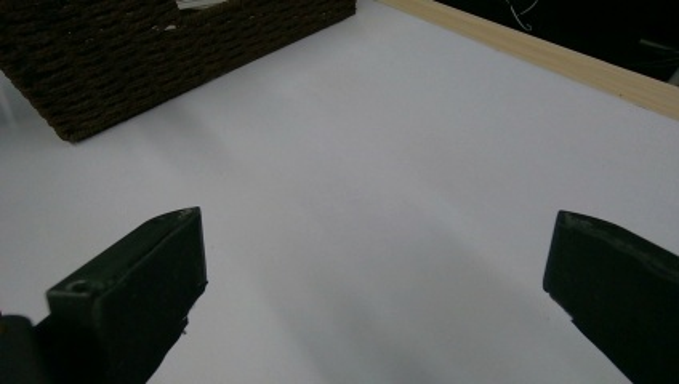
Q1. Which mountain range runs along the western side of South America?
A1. The Andes

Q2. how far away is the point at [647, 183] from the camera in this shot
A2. 27.1 centimeters

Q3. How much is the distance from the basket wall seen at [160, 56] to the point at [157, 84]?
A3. 2.7 centimeters

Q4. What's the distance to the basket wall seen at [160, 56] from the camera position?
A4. 34.1 centimeters

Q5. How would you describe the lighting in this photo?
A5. Dim, with soft shadows

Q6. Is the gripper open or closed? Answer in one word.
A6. Open

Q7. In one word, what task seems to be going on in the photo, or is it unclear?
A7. Unclear

